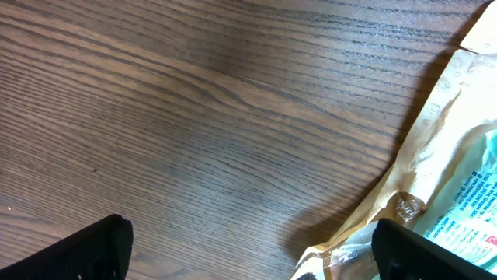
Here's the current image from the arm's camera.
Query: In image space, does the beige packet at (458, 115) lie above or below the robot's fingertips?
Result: Above.
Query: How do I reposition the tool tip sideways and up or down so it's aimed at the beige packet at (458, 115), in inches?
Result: Right by 4.2 in, up by 1.1 in.
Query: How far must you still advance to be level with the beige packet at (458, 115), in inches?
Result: 1.9 in.
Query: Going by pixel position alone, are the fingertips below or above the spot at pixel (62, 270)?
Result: Above.
